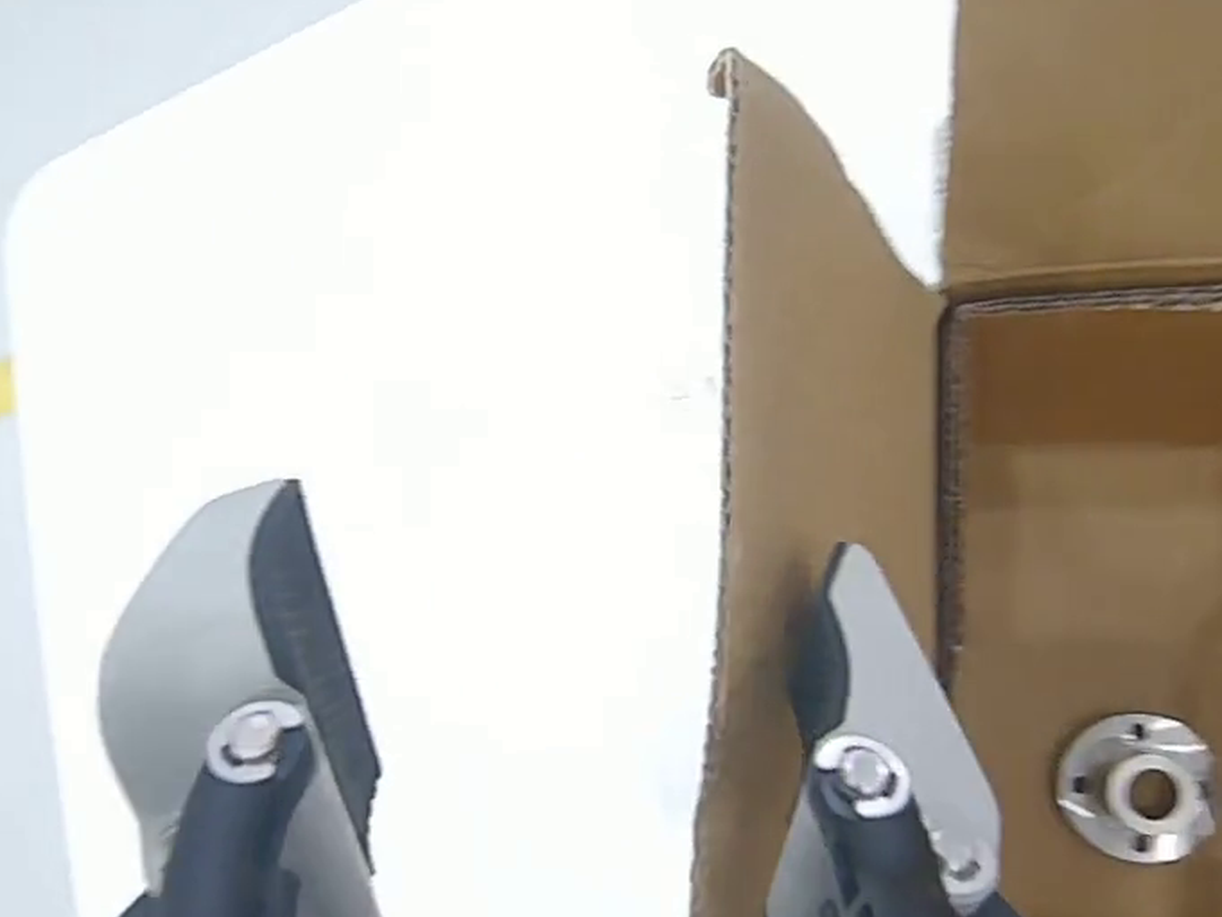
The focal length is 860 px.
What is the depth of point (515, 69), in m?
0.436
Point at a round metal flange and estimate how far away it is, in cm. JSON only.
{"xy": [1134, 794], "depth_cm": 30.7}
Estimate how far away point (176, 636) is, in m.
0.098
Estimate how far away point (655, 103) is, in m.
0.411
